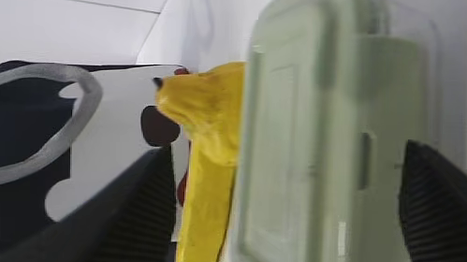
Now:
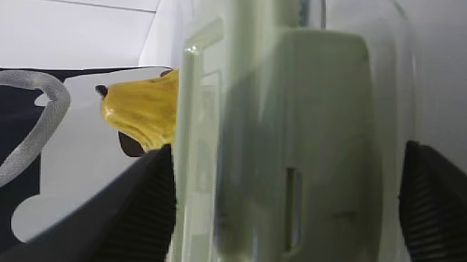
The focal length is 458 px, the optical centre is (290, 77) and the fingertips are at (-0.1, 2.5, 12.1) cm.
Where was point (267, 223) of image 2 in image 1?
[347, 170]
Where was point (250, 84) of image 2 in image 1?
[329, 75]
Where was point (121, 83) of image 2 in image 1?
[173, 77]
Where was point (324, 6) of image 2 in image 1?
[389, 19]
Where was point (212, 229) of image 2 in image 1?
[291, 181]
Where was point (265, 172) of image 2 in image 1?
[346, 136]
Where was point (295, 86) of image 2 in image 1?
[369, 76]
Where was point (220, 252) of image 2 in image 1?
[307, 192]
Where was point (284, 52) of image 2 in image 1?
[363, 52]
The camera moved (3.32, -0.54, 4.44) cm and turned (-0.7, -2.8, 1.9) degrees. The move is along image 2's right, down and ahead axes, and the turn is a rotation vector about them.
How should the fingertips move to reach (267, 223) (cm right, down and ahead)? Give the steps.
Match in image 1: (347, 170)
Lens distortion: small
Corrected for the turn = (347, 170) rotated by (0.7, 2.8, -1.9) degrees = (373, 163)
Disparity in x = 373 − 267 = 106 px
Pixels from centre = 373 − 290 = 83 px
Depth = (focal length × move right − pixels from centre × move ahead) / disparity = (458 × 3.32 − 83 × 4.44) / 106 = (1520.56 − 368.52) / 106 = 1152.04 / 106 = 10.9 cm
Right of the camera = (x − centre x) × depth / focal length = (267 − 290) × 10.9 / 458 = -0.5 cm
Down from the camera = (y − centre y) × depth / focal length = (223 − 77) × 10.9 / 458 = 3.5 cm
From the fingertips = (right, down, depth) − fingertips = (-0.5, 3.5, 10.9) − (-0.1, 2.5, 12.1) = (-0.4, 1.0, -1.2) cm
Between the fingers? yes
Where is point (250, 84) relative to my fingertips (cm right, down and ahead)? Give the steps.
Match in image 1: (329, 75)
Lens distortion: small
Corrected for the turn = (329, 75) rotated by (0.7, 2.8, -1.9) degrees = (351, 68)
Disparity in x = 351 − 250 = 101 px
Pixels from centre = 351 − 290 = 61 px
Depth = (focal length × move right − pixels from centre × move ahead) / disparity = (458 × 3.32 − 61 × 4.44) / 101 = (1520.56 − 270.84) / 101 = 1249.72 / 101 = 12.4 cm
Right of the camera = (x − centre x) × depth / focal length = (250 − 290) × 12.4 / 458 = -1.1 cm
Down from the camera = (y − centre y) × depth / focal length = (84 − 77) × 12.4 / 458 = 0.2 cm
From the fingertips = (right, down, depth) − fingertips = (-1.1, 0.2, 12.4) − (-0.1, 2.5, 12.1) = (-1.0, -2.3, 0.3) cm
Between the fingers? no
